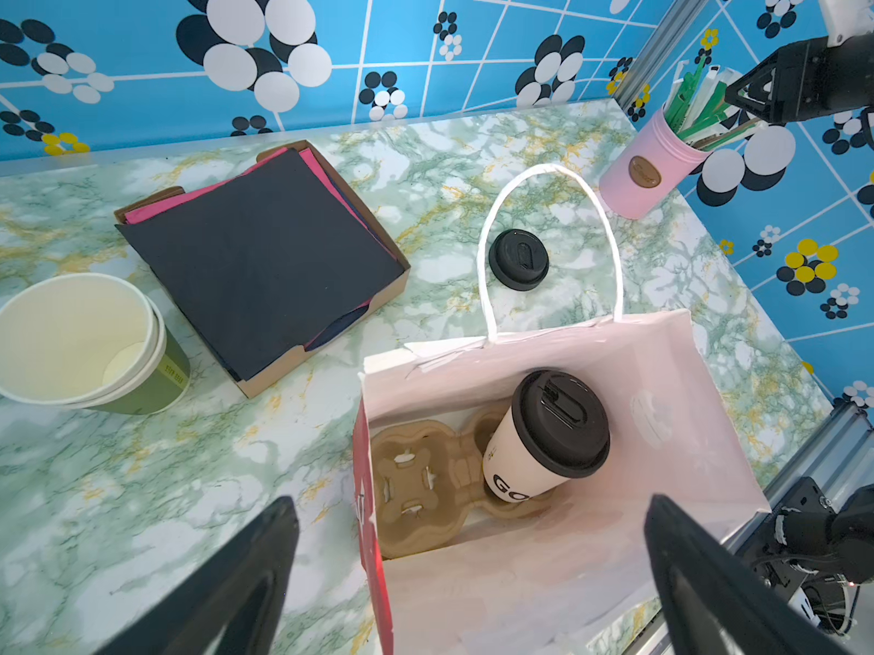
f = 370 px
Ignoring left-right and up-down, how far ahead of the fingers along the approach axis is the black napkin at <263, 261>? 279 millimeters.
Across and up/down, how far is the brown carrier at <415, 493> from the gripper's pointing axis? Left 44 millimeters, down 204 millimeters.
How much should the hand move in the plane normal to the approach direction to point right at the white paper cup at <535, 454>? Right 51 millimeters, down 115 millimeters.
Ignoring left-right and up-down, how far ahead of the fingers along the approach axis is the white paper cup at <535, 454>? 125 millimeters.
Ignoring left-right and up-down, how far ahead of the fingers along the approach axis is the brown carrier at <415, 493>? 165 millimeters.
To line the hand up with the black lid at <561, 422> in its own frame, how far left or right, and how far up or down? Right 70 millimeters, down 101 millimeters.
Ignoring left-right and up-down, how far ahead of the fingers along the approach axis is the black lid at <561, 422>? 140 millimeters.
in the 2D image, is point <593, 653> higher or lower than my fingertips Lower.
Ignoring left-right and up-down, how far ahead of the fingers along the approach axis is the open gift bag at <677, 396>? 154 millimeters.
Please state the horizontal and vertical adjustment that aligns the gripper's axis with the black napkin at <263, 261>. Left 198 millimeters, down 36 millimeters.
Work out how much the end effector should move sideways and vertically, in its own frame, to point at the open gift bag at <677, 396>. Right 158 millimeters, down 91 millimeters.
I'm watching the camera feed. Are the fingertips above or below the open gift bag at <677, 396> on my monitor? Below.
